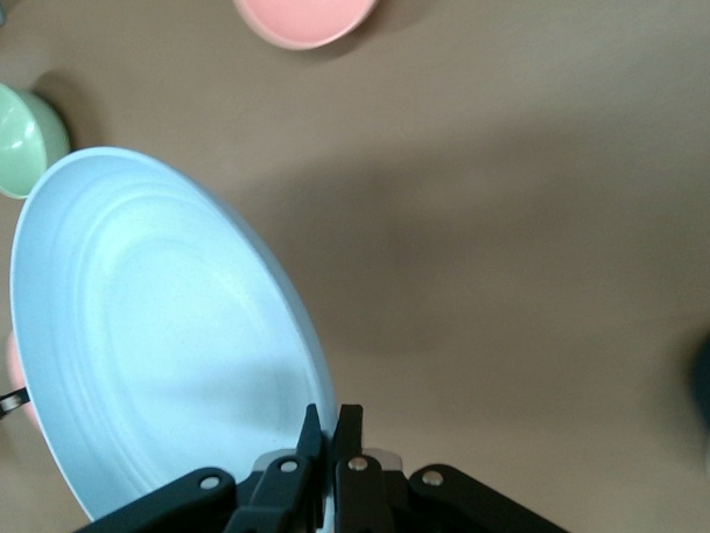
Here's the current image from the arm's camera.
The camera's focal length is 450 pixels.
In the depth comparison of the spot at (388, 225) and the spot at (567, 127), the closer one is the spot at (567, 127).
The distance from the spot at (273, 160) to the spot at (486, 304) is 26.3cm.
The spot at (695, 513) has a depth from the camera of 42.5cm.
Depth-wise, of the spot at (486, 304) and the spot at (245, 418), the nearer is the spot at (245, 418).
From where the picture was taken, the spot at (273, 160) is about 47.5cm away.
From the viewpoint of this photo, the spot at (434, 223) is 42.8cm away.
